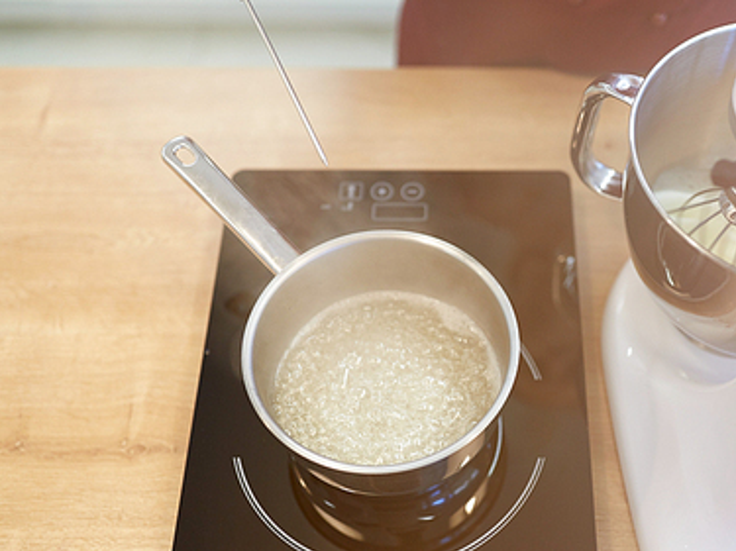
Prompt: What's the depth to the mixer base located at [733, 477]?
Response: 603 millimetres.

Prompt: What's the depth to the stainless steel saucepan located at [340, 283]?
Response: 706 millimetres.

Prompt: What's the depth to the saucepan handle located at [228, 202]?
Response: 675 millimetres.

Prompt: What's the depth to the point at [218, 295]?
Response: 763 millimetres.

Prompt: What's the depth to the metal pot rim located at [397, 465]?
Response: 574 millimetres.

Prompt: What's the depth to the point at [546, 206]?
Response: 815 millimetres.

